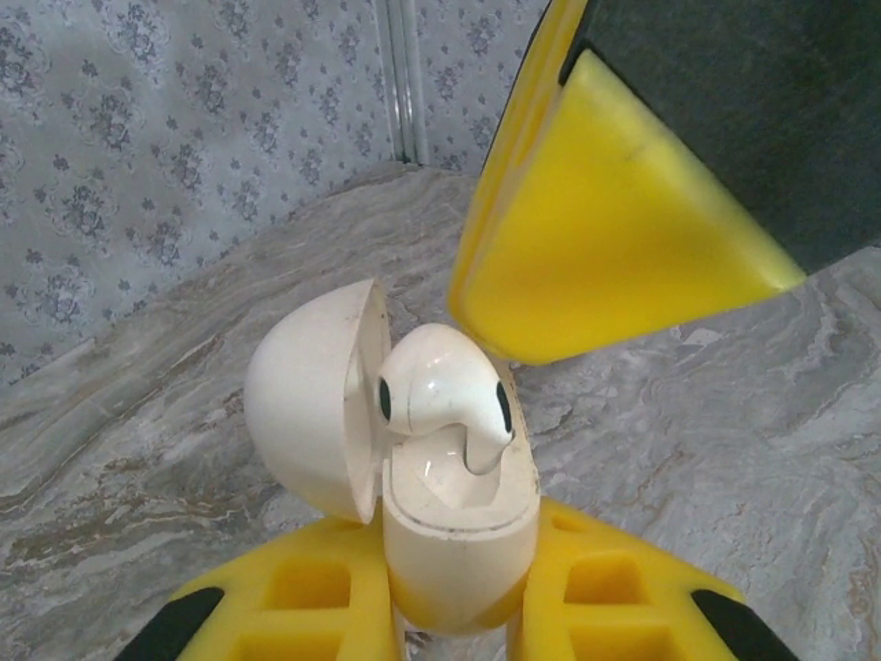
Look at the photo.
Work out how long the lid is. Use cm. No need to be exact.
3

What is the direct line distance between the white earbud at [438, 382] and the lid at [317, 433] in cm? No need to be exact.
2

